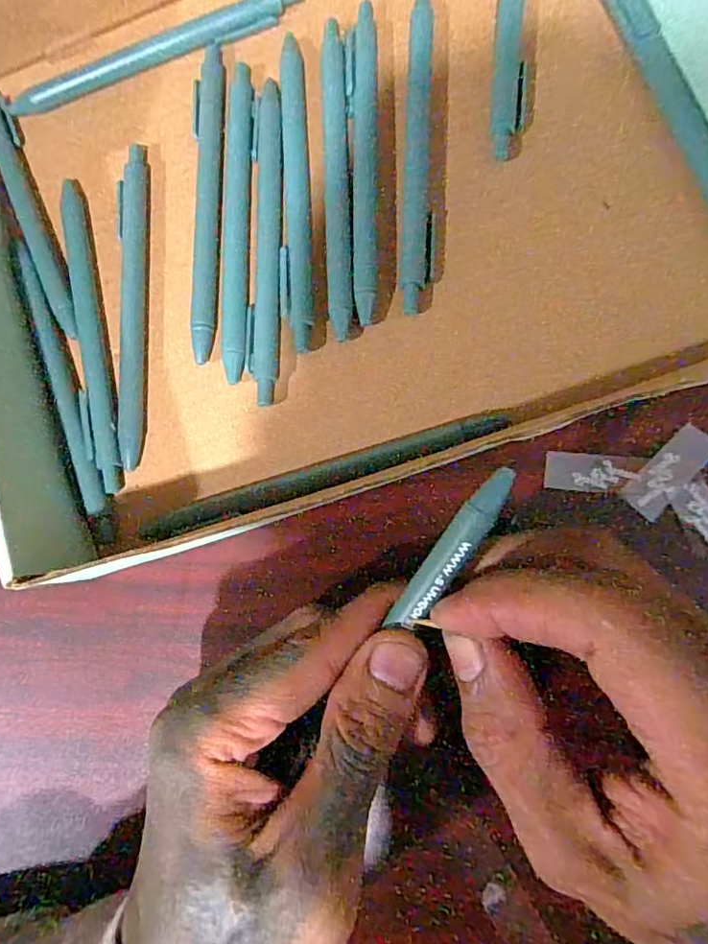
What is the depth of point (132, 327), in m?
0.234
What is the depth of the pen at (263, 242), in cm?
23.1
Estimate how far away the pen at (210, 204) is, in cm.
23.9
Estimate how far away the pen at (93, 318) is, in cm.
23.7
